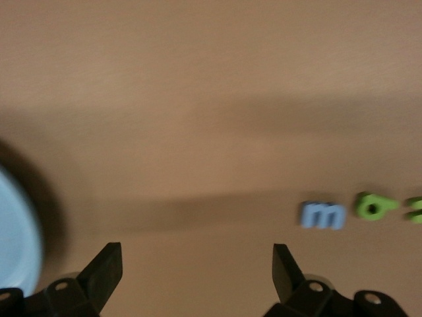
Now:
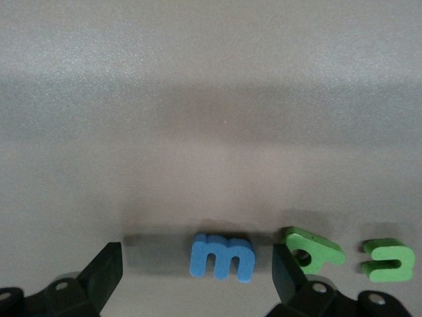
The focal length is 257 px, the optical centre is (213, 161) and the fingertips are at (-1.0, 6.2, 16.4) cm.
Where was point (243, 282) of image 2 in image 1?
[337, 229]
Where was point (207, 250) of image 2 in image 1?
[316, 209]
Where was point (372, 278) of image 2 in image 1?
[415, 220]
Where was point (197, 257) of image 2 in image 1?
[308, 214]
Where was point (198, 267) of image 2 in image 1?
[308, 220]
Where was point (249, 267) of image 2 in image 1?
[342, 219]
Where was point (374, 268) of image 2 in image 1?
[417, 214]
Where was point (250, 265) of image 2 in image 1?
[342, 217]
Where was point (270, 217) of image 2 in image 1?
[349, 187]
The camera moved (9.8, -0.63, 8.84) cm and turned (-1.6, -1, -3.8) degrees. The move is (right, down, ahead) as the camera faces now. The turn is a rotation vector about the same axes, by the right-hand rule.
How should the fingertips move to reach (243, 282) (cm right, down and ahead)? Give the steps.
Same point in image 1: (337, 229)
Lens distortion: small
Corrected for the turn = (337, 229) rotated by (1.6, 1, 3.8) degrees = (337, 230)
Disparity in x = 337 - 243 = 94 px
Pixels from centre = 337 - 213 = 124 px
Depth = (focal length · move right - pixels from centre · move ahead) / disparity = (257 · 9.8 - 124 · 8.84) / 94 = (2518.6 - 1096.16) / 94 = 1422.44 / 94 = 15.1 cm
Right of the camera = (x - centre x) · depth / focal length = (243 - 213) · 15.1 / 257 = 1.8 cm
Down from the camera = (y - centre y) · depth / focal length = (282 - 161) · 15.1 / 257 = 7.1 cm
Offset = (right, down, depth) - fingertips = (1.8, 7.1, 15.1) - (-1.0, 6.2, 16.4) = (2.8, 0.9, -1.3) cm
Between the fingers? maybe
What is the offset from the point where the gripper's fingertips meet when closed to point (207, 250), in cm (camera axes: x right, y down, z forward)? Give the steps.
Same point in image 1: (316, 209)
Lens distortion: small
Corrected for the turn = (316, 209) rotated by (1.6, 1, 3.8) degrees = (318, 209)
Disparity in x = 318 - 207 = 111 px
Pixels from centre = 318 - 213 = 105 px
Depth = (focal length · move right - pixels from centre · move ahead) / disparity = (257 · 9.8 - 105 · 8.84) / 111 = (2518.6 - 928.2) / 111 = 1590.4 / 111 = 14.3 cm
Right of the camera = (x - centre x) · depth / focal length = (207 - 213) · 14.3 / 257 = -0.3 cm
Down from the camera = (y - centre y) · depth / focal length = (250 - 161) · 14.3 / 257 = 5.0 cm
Offset = (right, down, depth) - fingertips = (-0.3, 5.0, 14.3) - (-1.0, 6.2, 16.4) = (0.7, -1.2, -2.1) cm
Between the fingers? maybe
